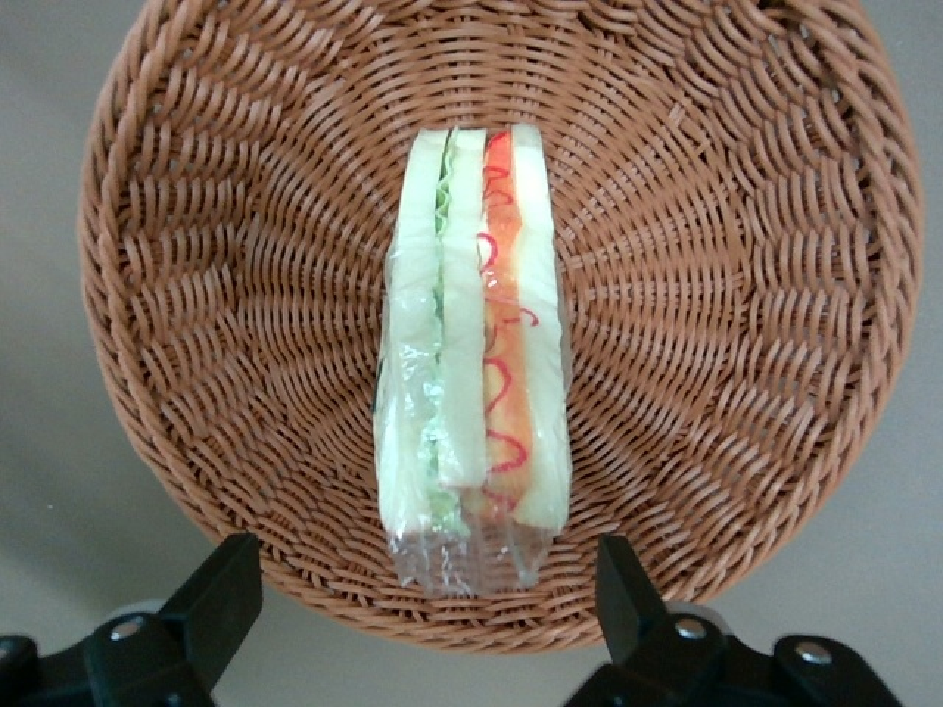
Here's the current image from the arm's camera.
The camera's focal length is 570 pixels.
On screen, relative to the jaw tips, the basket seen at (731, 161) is higher.
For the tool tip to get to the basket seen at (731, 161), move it 11.3cm to the right, 11.9cm up and 8.0cm forward.
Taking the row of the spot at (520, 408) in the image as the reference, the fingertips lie below it.
